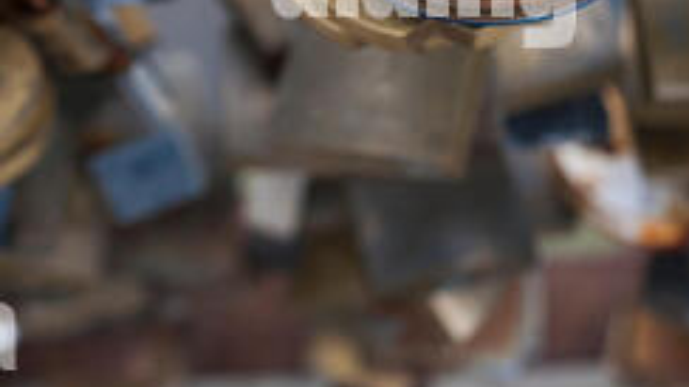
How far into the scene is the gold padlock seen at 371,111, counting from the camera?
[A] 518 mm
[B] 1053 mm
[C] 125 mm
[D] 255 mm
A
